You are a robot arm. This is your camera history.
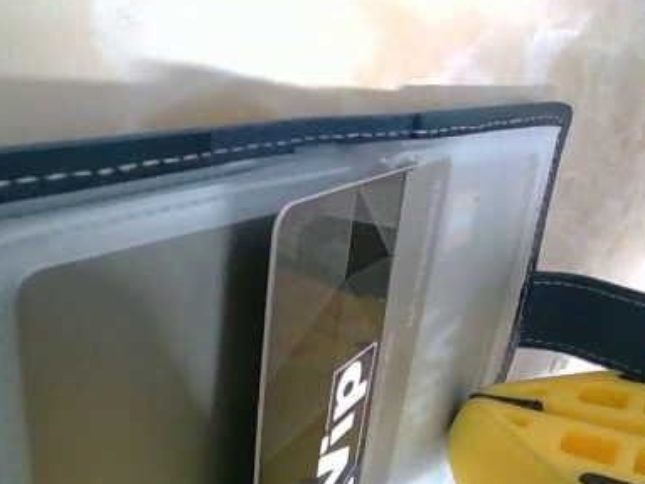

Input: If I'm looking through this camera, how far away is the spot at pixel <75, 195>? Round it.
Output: About 7 cm
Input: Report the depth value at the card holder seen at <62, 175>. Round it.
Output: About 7 cm
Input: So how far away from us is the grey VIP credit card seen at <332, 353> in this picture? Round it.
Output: About 10 cm
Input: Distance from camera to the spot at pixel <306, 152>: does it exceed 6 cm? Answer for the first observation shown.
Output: Yes
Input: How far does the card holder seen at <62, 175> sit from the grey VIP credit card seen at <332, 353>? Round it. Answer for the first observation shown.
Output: About 5 cm
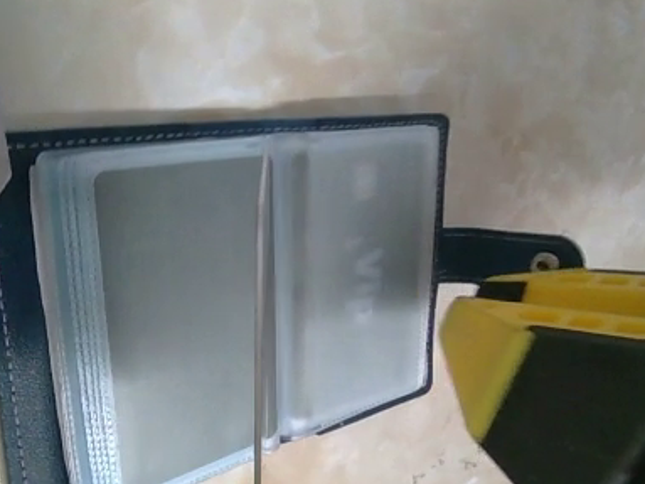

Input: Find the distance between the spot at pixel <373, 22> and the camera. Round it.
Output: About 22 cm
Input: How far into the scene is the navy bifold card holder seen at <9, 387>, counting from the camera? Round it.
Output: About 15 cm
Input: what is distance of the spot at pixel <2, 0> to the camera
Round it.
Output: About 14 cm
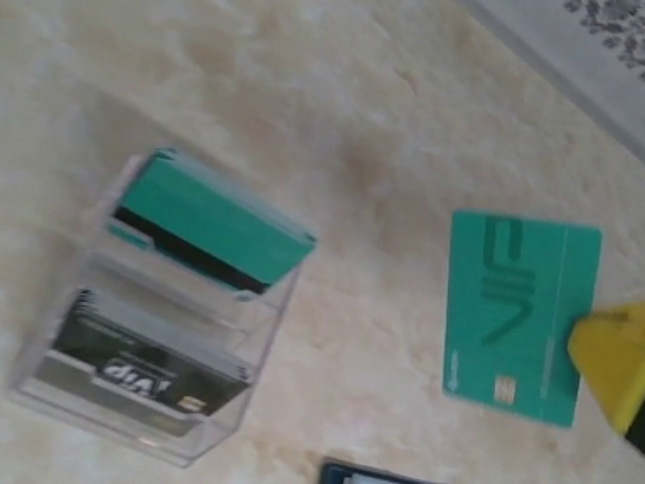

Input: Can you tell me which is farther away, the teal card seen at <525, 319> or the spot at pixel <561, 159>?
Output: The spot at pixel <561, 159>
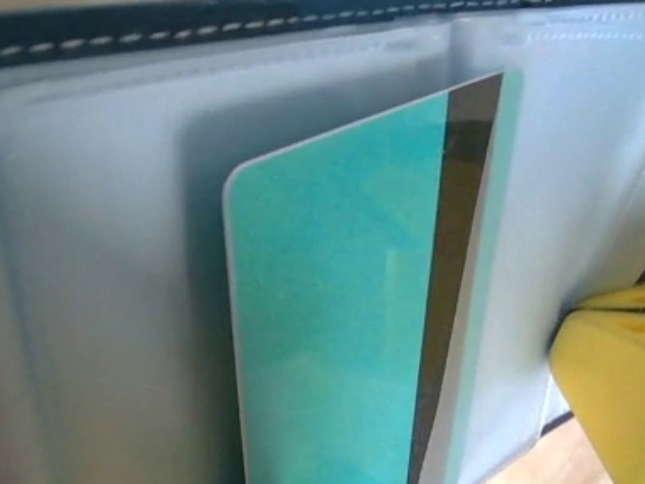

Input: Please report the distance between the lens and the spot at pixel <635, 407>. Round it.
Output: About 13 cm
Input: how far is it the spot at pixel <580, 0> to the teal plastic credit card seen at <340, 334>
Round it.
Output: About 7 cm
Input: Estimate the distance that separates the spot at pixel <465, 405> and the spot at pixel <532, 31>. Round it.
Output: About 7 cm
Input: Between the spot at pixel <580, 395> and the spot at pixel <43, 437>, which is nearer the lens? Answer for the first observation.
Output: The spot at pixel <43, 437>
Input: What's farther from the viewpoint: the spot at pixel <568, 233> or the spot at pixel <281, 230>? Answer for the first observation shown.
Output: The spot at pixel <568, 233>
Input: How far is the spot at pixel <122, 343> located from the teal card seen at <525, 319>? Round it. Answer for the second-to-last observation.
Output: About 17 cm
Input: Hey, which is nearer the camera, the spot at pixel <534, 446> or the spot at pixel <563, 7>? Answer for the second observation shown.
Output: The spot at pixel <534, 446>
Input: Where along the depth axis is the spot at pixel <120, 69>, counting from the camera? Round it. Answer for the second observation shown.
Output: About 16 cm
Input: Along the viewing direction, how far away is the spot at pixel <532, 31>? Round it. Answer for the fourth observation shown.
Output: About 10 cm
